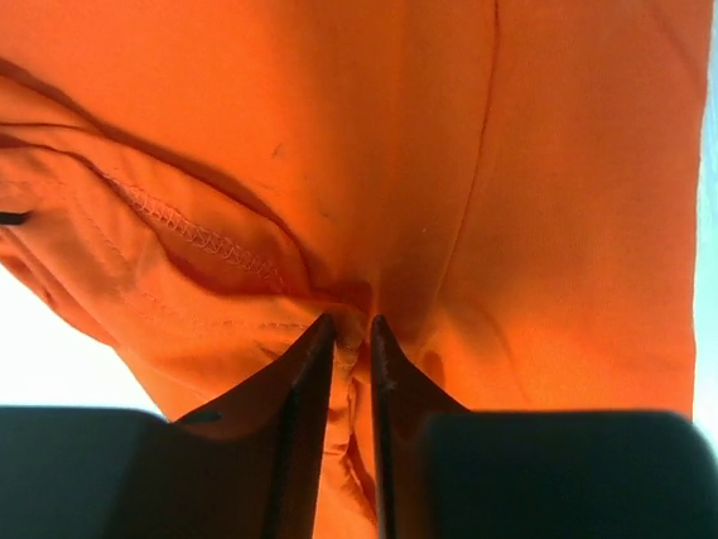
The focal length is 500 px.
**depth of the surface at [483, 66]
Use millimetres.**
107 mm

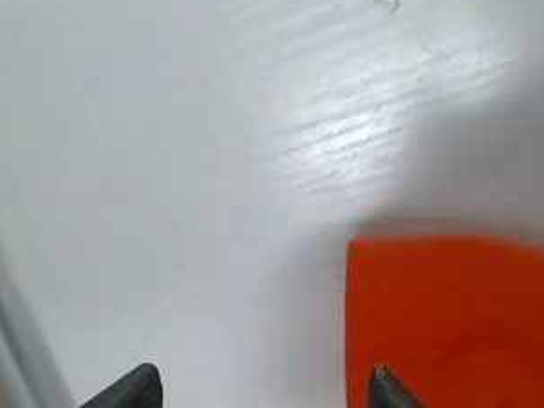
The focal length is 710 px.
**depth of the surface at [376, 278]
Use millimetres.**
193 mm

